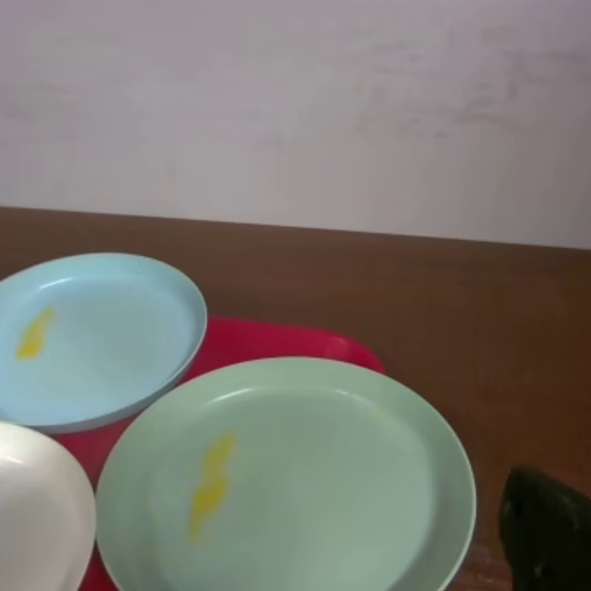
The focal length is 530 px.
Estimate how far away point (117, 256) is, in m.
0.458
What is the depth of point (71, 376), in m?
0.372
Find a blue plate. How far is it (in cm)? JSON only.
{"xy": [71, 343], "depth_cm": 39.8}
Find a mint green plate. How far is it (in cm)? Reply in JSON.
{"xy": [286, 485], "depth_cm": 28.8}
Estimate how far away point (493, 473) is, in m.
0.311
